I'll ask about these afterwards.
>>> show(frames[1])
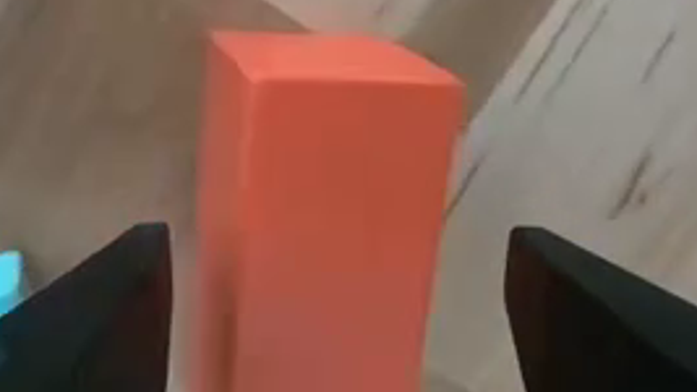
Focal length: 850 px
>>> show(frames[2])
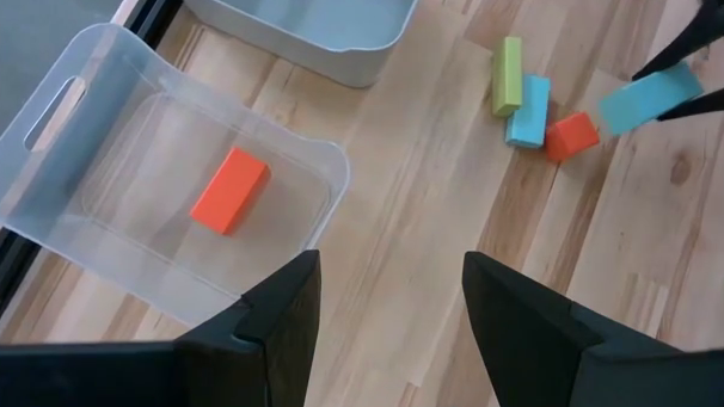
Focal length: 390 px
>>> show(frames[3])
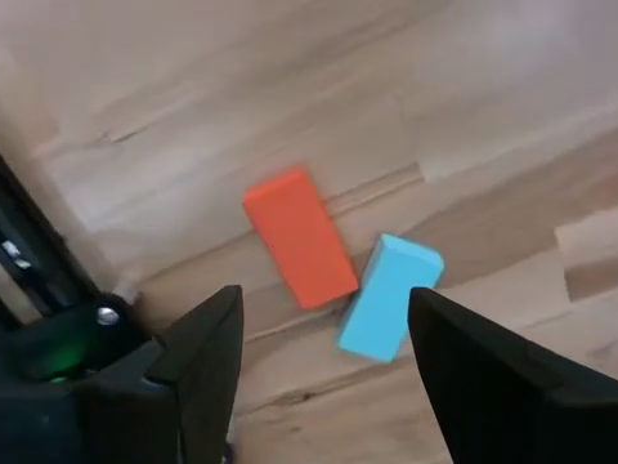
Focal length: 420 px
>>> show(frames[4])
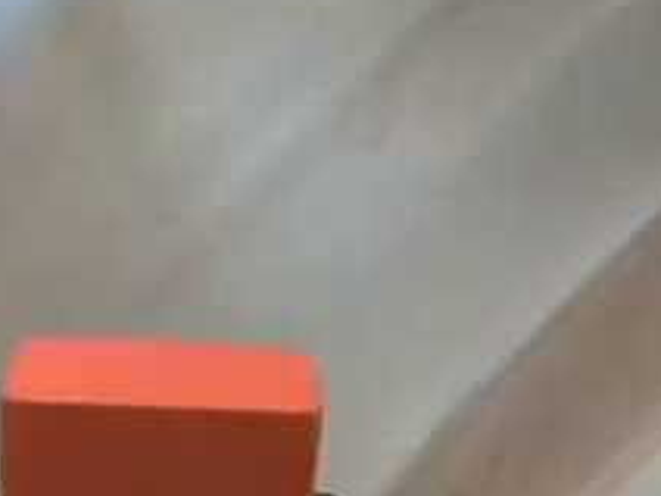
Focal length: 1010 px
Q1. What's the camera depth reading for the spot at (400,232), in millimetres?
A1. around 244 mm

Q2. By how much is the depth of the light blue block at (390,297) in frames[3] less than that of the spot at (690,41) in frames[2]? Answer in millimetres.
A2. 56 mm

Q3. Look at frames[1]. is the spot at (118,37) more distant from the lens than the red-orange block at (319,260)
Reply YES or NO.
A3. YES

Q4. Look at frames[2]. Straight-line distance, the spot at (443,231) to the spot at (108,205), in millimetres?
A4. around 273 mm

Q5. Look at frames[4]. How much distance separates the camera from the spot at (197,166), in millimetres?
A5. around 226 mm

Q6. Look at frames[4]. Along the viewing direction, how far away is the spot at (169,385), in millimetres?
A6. around 95 mm

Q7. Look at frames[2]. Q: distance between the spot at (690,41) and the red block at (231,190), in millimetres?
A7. around 333 mm

